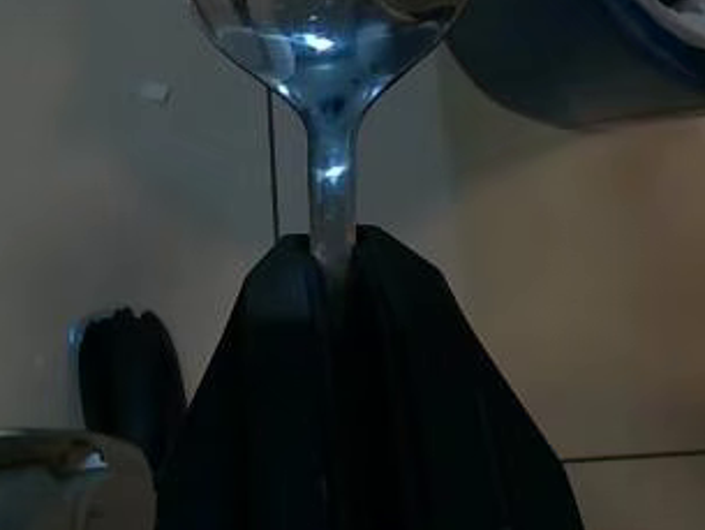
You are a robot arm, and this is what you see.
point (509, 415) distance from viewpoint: 0.079 m
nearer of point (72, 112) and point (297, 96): Point (297, 96)
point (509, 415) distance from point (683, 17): 0.344 m
